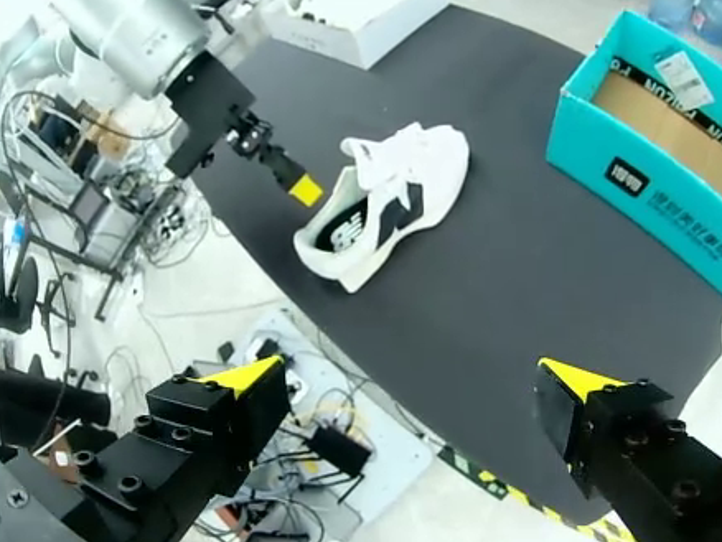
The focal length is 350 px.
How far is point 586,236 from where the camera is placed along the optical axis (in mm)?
416

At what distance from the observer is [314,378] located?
3.835ft

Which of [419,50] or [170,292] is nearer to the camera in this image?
[419,50]

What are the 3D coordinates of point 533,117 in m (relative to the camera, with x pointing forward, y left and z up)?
(0.488, -0.281, 0.254)

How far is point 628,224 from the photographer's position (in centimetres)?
39.6

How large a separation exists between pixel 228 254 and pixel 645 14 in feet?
9.819

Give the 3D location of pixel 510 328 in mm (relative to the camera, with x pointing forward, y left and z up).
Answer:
(422, -192, -78)

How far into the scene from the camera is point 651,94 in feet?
1.356

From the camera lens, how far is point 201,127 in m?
0.287

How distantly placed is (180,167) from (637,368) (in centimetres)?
59.4

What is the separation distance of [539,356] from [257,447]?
0.403 m

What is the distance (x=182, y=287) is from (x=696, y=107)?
201.9 cm

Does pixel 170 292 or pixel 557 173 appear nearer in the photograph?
pixel 557 173

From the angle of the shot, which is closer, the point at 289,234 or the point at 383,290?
the point at 383,290

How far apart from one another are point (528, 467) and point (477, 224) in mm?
348

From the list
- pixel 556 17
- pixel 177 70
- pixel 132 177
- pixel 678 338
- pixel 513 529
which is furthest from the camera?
pixel 132 177

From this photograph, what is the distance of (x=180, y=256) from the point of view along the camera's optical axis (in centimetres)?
169.7

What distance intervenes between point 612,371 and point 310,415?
98.7cm

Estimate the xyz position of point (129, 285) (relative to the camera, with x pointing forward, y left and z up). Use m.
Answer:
(1.778, 1.412, -0.119)

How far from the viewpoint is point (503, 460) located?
37.9cm

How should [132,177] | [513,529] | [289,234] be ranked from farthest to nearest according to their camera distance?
1. [132,177]
2. [513,529]
3. [289,234]

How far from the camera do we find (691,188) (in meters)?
0.255

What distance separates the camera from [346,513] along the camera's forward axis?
0.938 m
